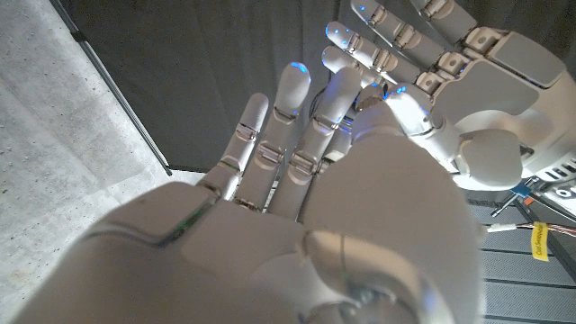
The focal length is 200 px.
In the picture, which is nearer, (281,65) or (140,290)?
(140,290)

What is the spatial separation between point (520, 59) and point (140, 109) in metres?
1.009

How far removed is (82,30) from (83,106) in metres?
0.224

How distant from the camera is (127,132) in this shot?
0.872 metres

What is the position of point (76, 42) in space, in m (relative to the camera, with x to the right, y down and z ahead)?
(-0.674, -0.366, 0.627)

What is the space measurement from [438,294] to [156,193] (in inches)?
3.24

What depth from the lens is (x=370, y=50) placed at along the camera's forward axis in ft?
0.635

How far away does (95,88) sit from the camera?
2.376ft

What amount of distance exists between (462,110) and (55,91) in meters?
0.989

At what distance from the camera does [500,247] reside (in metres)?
1.430

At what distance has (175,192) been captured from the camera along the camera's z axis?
0.070m

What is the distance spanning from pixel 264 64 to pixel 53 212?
790mm

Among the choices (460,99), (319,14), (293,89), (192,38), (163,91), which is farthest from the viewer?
(163,91)

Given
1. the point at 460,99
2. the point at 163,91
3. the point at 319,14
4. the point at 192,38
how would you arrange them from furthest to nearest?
1. the point at 163,91
2. the point at 192,38
3. the point at 319,14
4. the point at 460,99

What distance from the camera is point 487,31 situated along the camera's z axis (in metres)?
0.165

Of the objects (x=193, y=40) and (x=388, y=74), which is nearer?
(x=388, y=74)

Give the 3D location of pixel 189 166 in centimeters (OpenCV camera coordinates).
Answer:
(-50.8, -1.4, 99.9)

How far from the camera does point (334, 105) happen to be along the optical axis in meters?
0.113

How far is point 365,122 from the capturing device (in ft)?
0.305

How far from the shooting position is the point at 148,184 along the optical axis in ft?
3.328

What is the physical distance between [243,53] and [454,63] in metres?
0.571

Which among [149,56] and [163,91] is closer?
[149,56]

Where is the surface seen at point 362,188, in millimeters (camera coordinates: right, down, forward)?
(20, 5, 56)
